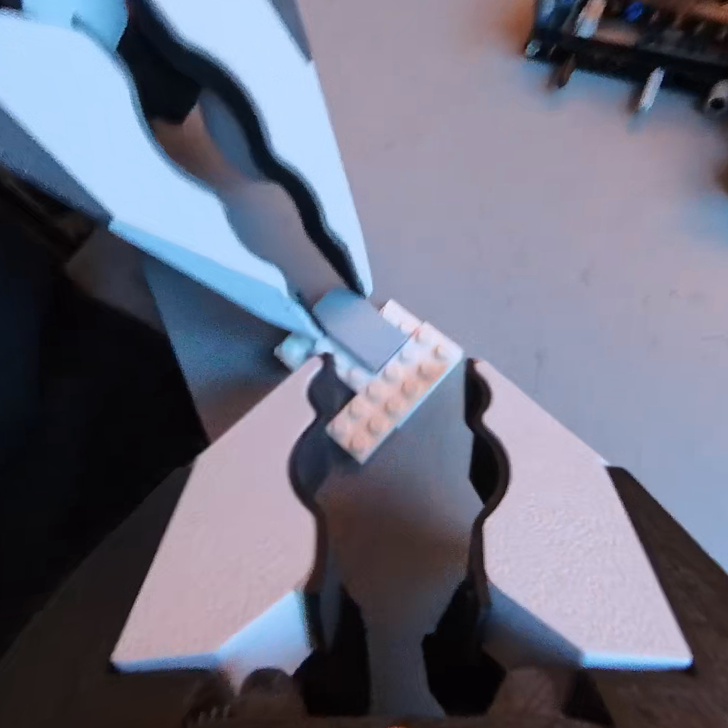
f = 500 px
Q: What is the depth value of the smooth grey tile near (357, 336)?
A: 16.5 cm
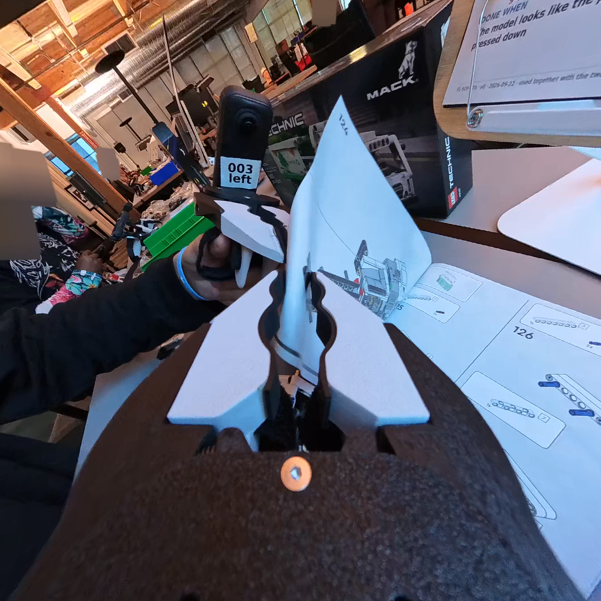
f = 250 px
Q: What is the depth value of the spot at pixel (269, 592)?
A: 3.7 cm
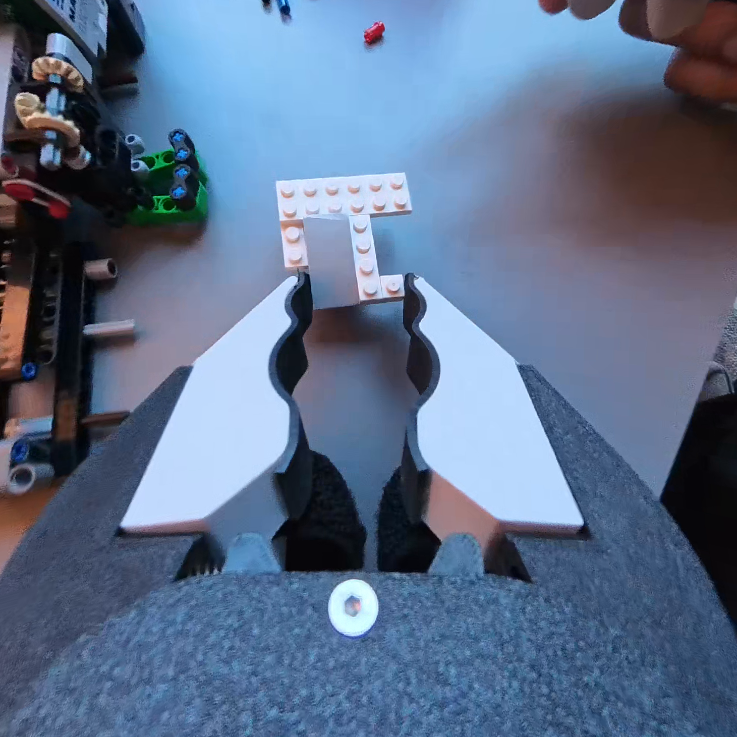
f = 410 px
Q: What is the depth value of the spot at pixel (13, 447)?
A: 11.9 cm
